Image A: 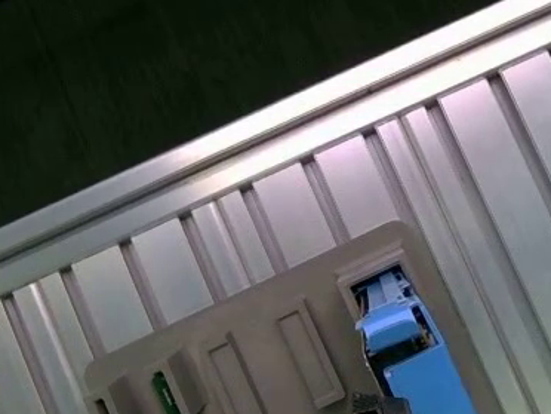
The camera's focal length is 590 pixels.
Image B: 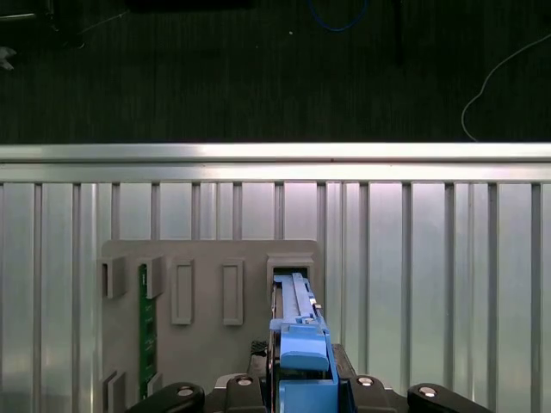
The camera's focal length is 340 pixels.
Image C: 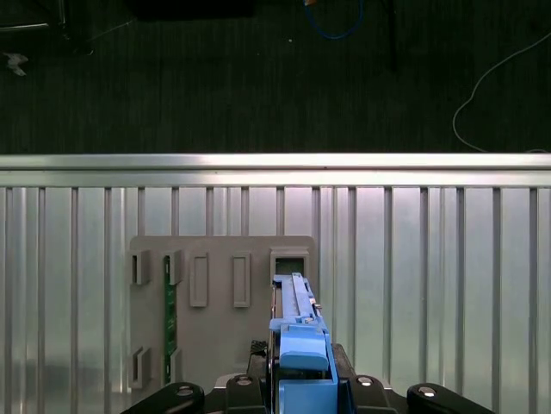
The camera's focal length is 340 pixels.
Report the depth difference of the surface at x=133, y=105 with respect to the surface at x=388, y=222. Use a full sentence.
The difference in camera distance, the surface at x=133, y=105 minus the surface at x=388, y=222, is 85.3 centimetres.
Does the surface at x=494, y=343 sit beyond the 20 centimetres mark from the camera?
yes
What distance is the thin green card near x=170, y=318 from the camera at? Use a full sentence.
Along the camera's viewing axis, the thin green card near x=170, y=318 is 36.2 centimetres out.
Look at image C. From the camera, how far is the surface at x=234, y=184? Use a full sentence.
The surface at x=234, y=184 appears at a camera distance of 38.4 centimetres.
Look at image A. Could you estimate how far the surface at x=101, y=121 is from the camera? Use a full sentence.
Along the camera's viewing axis, the surface at x=101, y=121 is 119.8 centimetres out.
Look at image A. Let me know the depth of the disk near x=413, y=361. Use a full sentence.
The disk near x=413, y=361 has a depth from the camera of 18.3 centimetres.
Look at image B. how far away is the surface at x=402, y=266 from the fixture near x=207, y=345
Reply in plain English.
Straight-line distance, the fixture near x=207, y=345 to the surface at x=402, y=266: 19.6 centimetres.
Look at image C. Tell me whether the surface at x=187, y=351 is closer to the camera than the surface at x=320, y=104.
yes
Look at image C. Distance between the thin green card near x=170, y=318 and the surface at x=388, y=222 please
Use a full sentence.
The direct distance between the thin green card near x=170, y=318 and the surface at x=388, y=222 works out to 26.0 centimetres.
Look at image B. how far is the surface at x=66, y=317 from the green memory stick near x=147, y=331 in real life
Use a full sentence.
The estimated distance from the surface at x=66, y=317 to the green memory stick near x=147, y=331 is 9.3 centimetres.
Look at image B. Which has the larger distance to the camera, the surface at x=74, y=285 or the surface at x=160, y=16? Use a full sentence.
Depth comparison of the surface at x=74, y=285 and the surface at x=160, y=16: the farther is the surface at x=160, y=16.
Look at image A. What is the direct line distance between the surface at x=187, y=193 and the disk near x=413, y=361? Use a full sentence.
In the real scene, the surface at x=187, y=193 and the disk near x=413, y=361 are separated by 20.4 centimetres, point to point.
